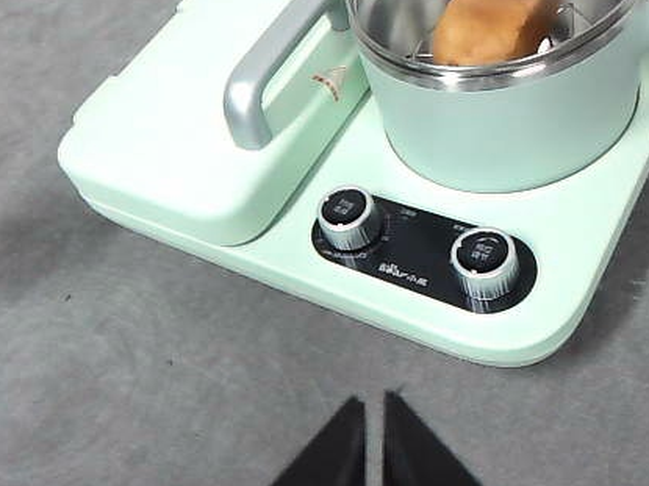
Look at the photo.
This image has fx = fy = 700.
Q: What distance separates the point seen at 498,14 from the camera? No need to be exact.
A: 36 cm
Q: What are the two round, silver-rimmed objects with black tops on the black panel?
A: They are control knobs for the cooking appliance.
Q: Okay, how far behind the spot at pixel 277,200 does the spot at pixel 7,200 sit? No need to be exact.
A: 19 cm
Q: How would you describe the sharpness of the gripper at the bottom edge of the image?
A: Blurry and out of focus.
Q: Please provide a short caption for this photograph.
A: A pale green multi-function cooking appliance rests on a grey surface in front of a robotic gripper.
Q: Given the griddle cover seen at 186,136 and the pot seen at 513,113, return the one farther from the camera.
A: the griddle cover
